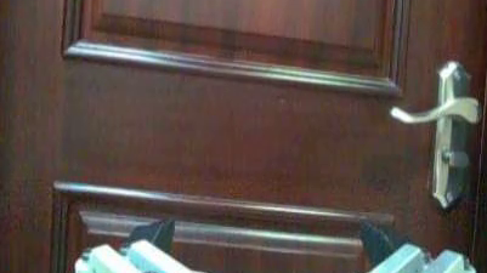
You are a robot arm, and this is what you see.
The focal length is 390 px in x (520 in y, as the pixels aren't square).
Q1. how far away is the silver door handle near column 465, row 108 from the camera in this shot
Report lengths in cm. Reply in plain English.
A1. 47.5 centimetres, roughly.

